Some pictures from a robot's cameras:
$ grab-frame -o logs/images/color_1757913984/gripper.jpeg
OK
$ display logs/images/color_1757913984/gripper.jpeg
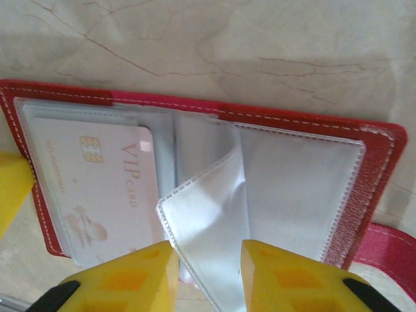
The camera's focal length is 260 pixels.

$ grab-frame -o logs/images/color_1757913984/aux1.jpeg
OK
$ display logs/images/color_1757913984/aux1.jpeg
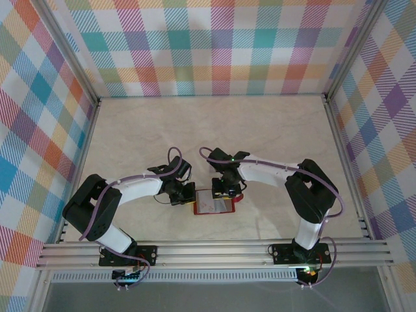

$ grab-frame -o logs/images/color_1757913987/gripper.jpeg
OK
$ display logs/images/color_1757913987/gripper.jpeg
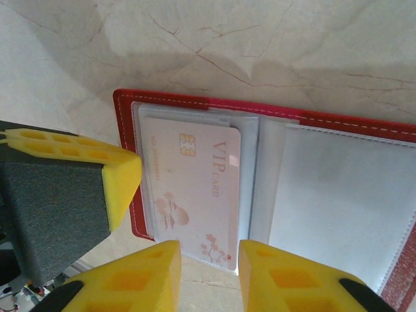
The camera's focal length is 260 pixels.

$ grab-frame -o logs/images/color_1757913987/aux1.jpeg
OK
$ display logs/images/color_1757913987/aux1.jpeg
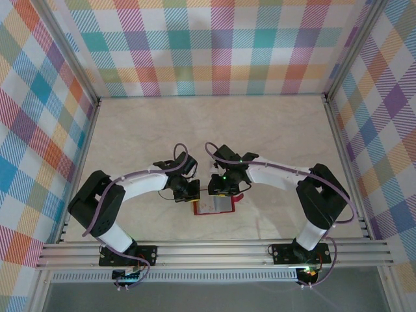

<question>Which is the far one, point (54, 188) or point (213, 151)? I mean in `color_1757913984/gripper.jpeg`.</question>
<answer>point (54, 188)</answer>
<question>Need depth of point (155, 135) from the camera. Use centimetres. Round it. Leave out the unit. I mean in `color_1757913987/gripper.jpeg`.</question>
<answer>14</answer>
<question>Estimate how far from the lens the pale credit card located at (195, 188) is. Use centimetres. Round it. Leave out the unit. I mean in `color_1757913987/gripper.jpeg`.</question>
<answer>14</answer>
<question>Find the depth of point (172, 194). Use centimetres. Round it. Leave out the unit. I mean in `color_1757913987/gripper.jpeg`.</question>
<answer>15</answer>
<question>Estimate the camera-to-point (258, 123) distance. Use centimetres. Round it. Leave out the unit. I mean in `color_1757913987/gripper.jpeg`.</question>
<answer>11</answer>
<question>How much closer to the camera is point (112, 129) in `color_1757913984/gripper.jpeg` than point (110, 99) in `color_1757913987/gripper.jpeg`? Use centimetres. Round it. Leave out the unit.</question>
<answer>6</answer>
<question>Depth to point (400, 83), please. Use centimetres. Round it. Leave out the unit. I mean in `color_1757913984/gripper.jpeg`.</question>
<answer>7</answer>
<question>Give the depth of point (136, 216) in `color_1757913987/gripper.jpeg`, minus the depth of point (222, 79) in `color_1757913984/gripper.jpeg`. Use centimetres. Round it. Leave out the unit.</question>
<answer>9</answer>
